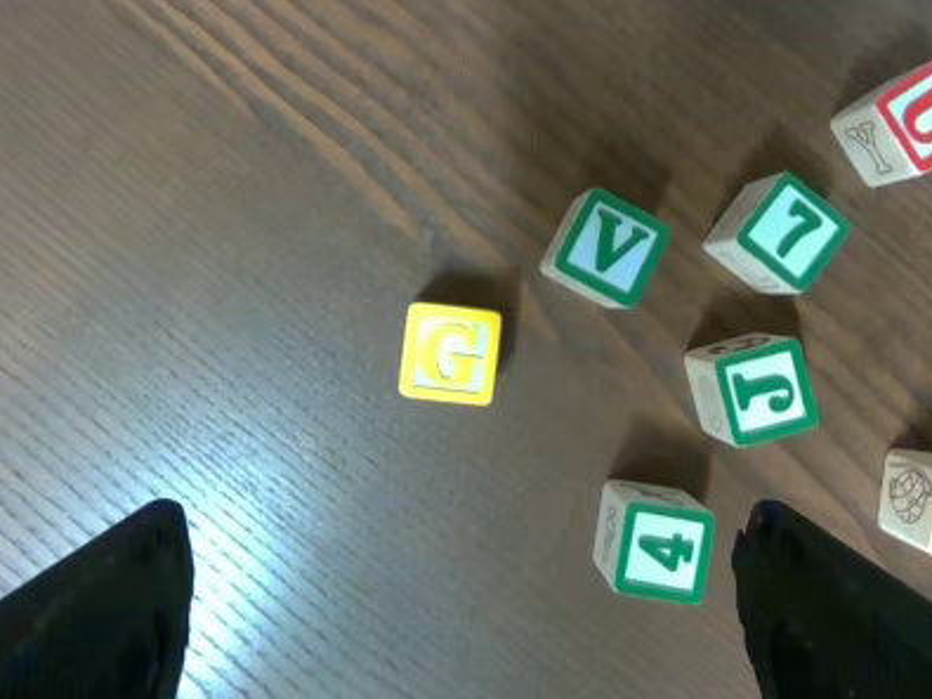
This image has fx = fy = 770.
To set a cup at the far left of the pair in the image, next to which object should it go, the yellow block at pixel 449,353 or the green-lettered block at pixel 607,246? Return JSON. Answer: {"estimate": "the yellow block"}
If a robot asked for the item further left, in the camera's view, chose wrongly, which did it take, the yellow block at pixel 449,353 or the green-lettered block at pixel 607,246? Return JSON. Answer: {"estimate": "the green-lettered block"}
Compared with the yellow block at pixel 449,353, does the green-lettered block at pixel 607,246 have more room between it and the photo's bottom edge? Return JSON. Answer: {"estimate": "yes"}
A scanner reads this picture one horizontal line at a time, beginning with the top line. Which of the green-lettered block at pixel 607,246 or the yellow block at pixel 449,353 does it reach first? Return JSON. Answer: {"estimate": "the green-lettered block"}
